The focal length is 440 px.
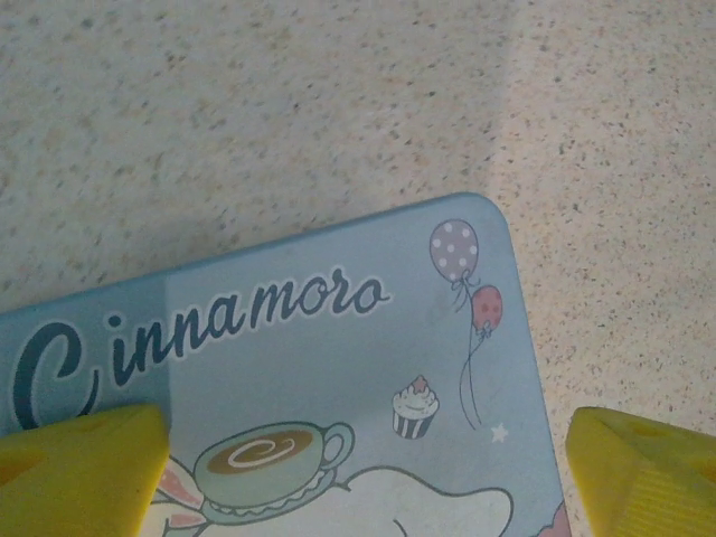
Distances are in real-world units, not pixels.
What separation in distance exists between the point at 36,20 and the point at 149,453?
5.89 inches

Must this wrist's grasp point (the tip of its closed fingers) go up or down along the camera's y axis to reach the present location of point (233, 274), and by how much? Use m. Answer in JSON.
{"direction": "up", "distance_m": 0.033}

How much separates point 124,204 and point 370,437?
0.12 metres

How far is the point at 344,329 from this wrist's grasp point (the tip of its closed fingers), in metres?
0.03

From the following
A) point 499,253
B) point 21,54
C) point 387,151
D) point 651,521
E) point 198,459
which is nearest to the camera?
point 651,521

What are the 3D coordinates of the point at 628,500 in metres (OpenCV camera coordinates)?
(0.046, 0.039, 0.073)

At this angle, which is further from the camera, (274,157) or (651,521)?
(274,157)

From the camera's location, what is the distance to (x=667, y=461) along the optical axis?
0.07m

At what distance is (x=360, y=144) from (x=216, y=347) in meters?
0.12

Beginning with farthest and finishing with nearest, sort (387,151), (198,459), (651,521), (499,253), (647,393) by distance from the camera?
(647,393)
(387,151)
(499,253)
(198,459)
(651,521)

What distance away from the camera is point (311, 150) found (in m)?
0.18

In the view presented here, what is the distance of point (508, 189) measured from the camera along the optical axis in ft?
0.71

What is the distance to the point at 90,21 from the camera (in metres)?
0.15

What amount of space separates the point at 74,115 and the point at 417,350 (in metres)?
0.14

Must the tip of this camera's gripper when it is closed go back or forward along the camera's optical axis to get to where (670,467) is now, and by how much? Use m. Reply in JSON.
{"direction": "back", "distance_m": 0.028}

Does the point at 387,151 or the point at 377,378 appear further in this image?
the point at 387,151

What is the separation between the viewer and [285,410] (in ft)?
0.34

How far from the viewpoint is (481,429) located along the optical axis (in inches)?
4.85

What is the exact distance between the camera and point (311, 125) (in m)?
0.18

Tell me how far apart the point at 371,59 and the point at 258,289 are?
0.435 feet

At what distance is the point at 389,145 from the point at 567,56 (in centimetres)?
12.0

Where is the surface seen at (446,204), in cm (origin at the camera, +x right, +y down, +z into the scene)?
(2.4, -1.7, 11.8)

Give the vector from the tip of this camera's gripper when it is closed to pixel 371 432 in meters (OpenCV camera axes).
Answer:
(0.002, 0.008, 0.019)

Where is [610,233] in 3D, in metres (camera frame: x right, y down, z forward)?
(0.142, -0.020, 0.244)

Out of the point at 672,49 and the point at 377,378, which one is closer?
the point at 377,378

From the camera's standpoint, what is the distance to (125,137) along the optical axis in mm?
156

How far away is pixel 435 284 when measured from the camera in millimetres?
117
